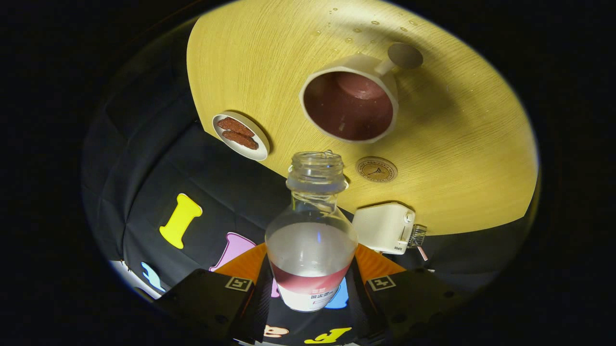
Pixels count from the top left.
**Question:** how far away is point (247, 108) from the camera in this shot
**Answer:** approx. 30.0 centimeters

**Question:** Given the coaster @ (376, 168) and point (240, 164), return the one closer to the camera.
**Answer:** the coaster @ (376, 168)

**Question:** How far away does the bottle @ (312, 250) sit from the point where this was shot?
**Answer:** approx. 8.1 centimeters

**Question:** In terms of distance from the camera, by what margin does point (361, 159) exceed point (373, 105)?
**Answer:** approx. 16.8 centimeters

